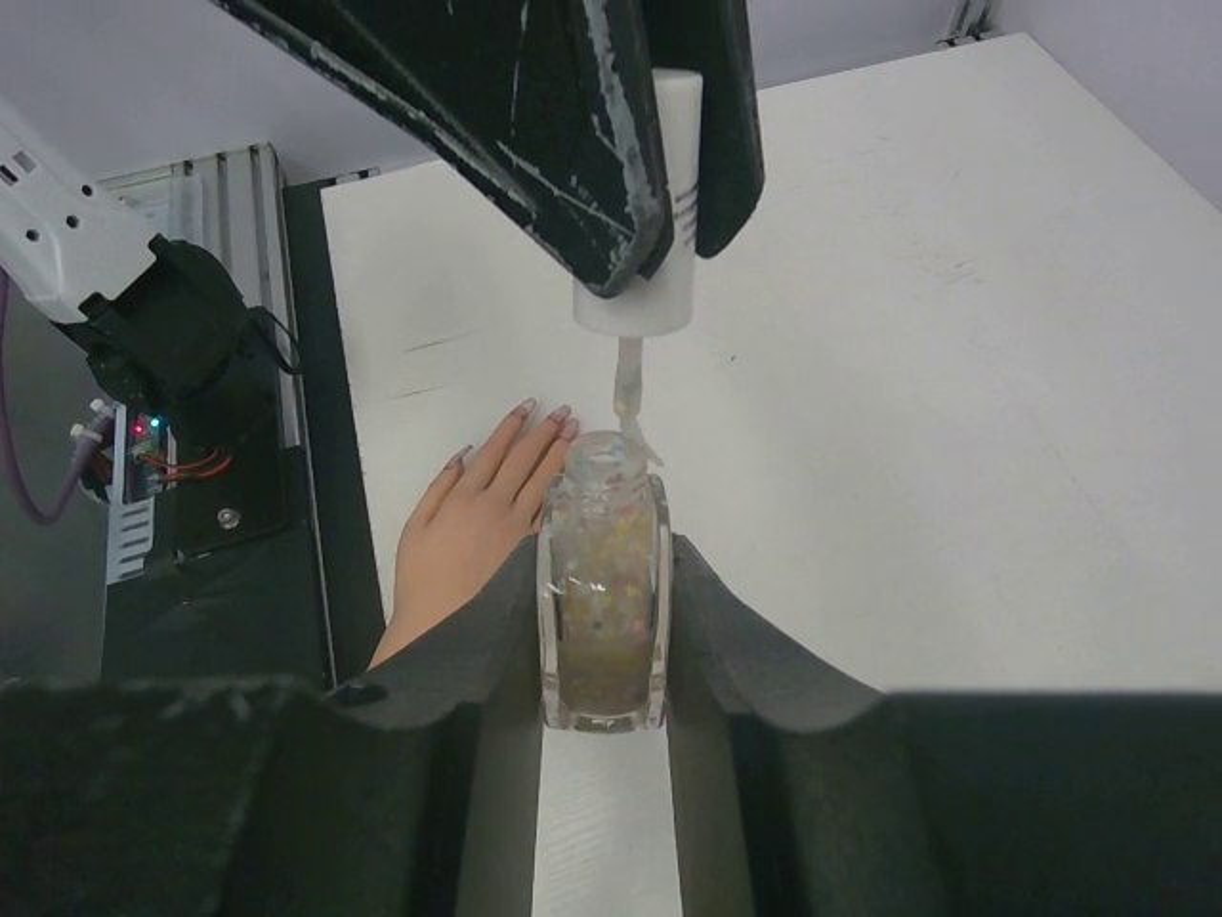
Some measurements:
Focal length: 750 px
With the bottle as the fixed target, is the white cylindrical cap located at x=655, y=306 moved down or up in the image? down
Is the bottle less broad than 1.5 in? yes
